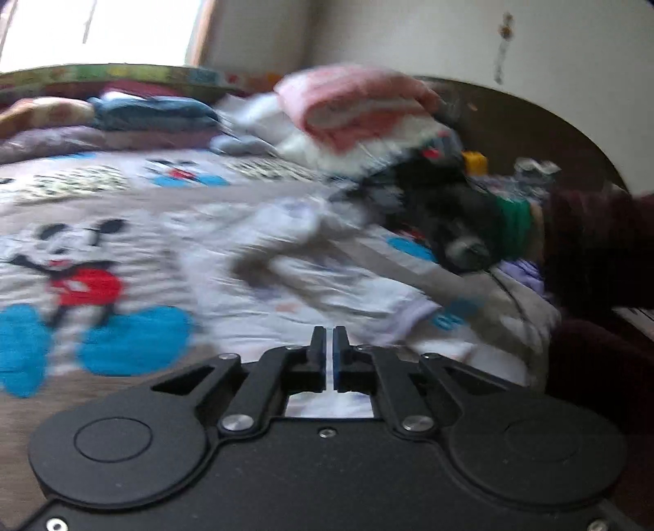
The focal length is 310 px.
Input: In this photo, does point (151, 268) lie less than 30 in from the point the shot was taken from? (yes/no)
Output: yes
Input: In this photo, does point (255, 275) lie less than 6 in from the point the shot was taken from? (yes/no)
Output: no
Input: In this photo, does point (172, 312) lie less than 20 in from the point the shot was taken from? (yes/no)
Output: yes
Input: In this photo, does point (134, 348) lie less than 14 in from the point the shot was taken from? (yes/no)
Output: yes
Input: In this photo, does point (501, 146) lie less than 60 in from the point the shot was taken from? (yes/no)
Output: yes
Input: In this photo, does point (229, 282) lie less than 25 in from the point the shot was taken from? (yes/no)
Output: yes
